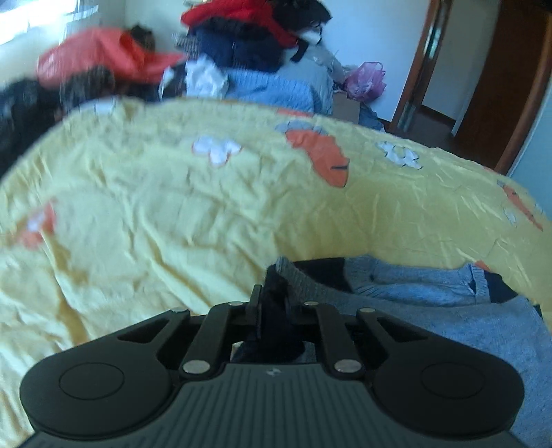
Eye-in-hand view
1. Estimate the real-world distance between pixel <440, 74> and pixel <436, 165>. [cm]
372.1 cm
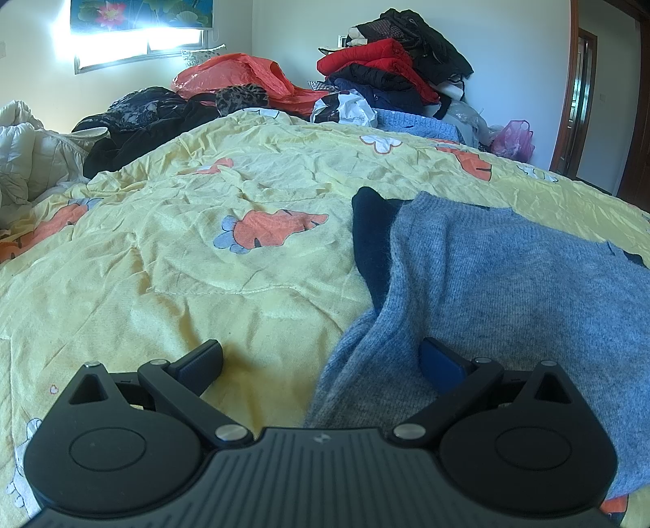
2. Estimate the real-world distance between pixel <538, 107> and pixel <305, 70>. [cm]
190.4 cm
